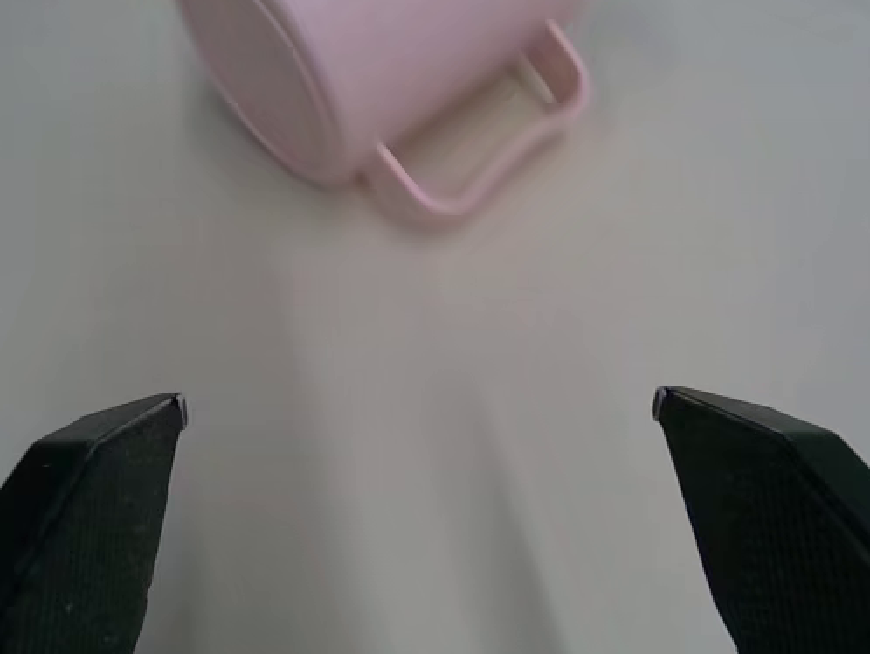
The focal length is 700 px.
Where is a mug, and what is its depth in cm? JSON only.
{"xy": [338, 41], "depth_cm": 17.1}
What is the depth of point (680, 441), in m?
0.097
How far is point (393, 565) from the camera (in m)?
0.169
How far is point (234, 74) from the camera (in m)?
0.202
